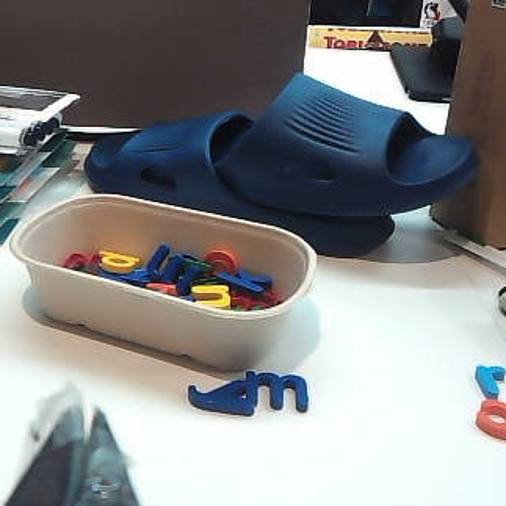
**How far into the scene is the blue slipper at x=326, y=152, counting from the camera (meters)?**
approx. 0.518 meters

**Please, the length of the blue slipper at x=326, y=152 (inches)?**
approx. 5.8 inches

